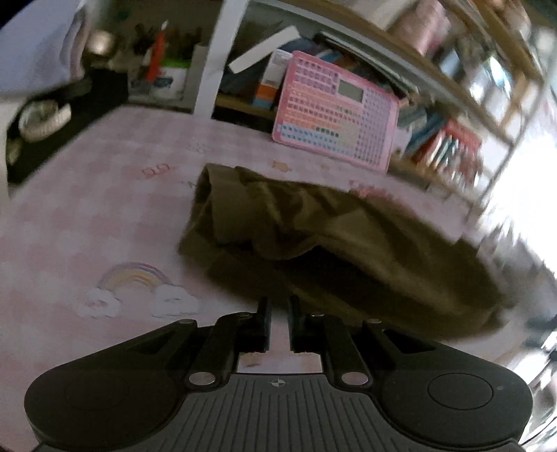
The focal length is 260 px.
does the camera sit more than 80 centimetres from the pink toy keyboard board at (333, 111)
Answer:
no
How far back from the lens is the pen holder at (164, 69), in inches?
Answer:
17.4 inches
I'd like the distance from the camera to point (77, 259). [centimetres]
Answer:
17.3 centimetres
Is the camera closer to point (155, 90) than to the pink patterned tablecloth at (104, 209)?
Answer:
no
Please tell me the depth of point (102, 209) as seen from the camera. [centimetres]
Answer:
22.2 centimetres
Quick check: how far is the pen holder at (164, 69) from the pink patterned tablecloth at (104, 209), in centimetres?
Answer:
41.4 centimetres
